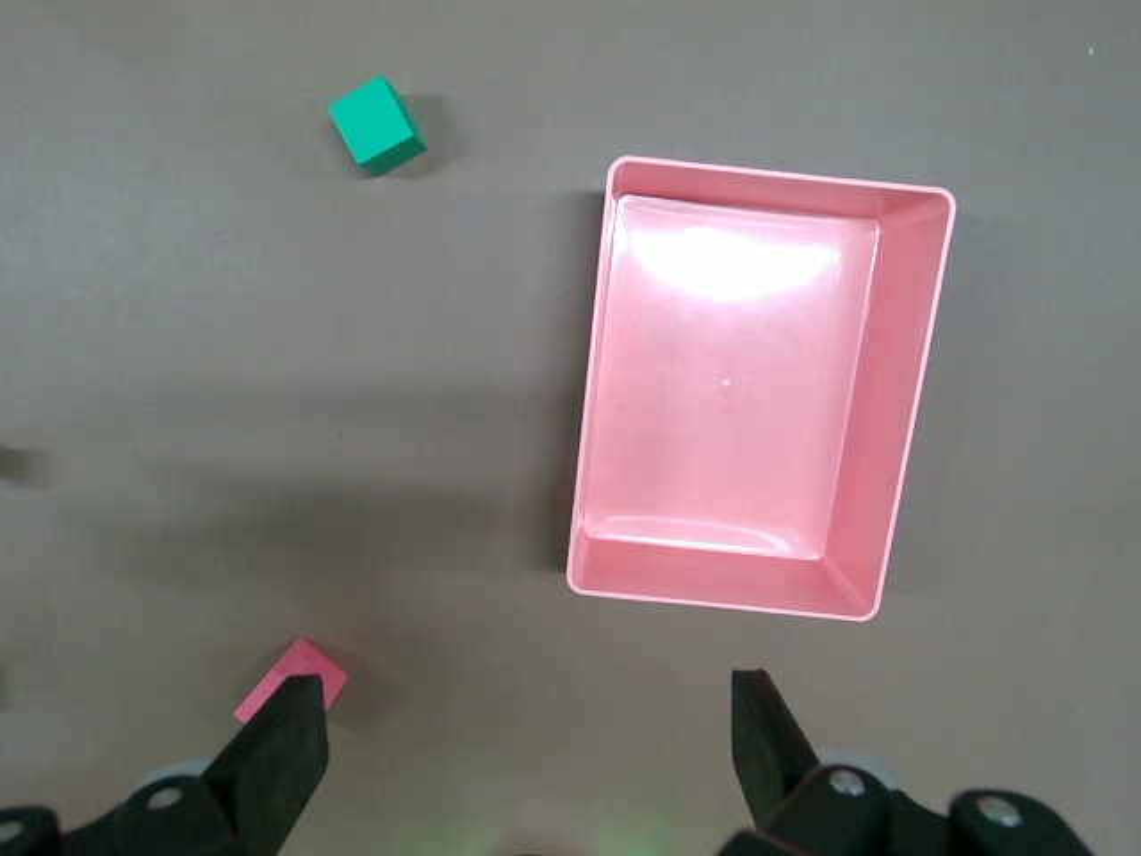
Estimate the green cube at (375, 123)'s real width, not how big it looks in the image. Roughly 5.4 centimetres.
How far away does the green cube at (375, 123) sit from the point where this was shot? Roughly 52.2 centimetres.
